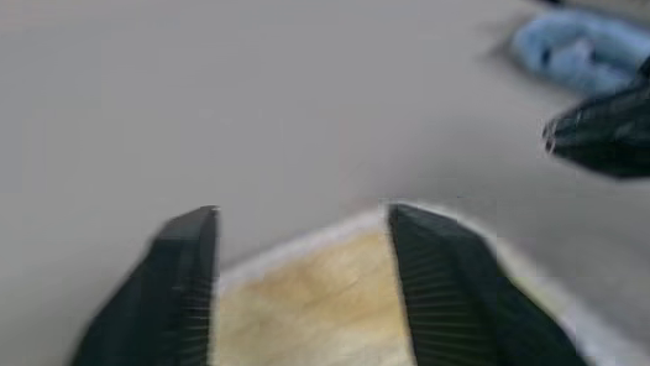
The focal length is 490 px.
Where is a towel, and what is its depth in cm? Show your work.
Location: (596, 55)
Opposite edges: (570, 87), (593, 13)
Span in pixels = √((593 - 570)² + (87 - 13)²) = 77 px
Real span ≈ 6.5 cm
Distance from the camera = focal length · real span / span in pixels = 490 · 6.5 / 77 = 41.4 cm
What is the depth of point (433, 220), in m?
0.089
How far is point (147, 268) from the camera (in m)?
0.075
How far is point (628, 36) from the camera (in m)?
0.380
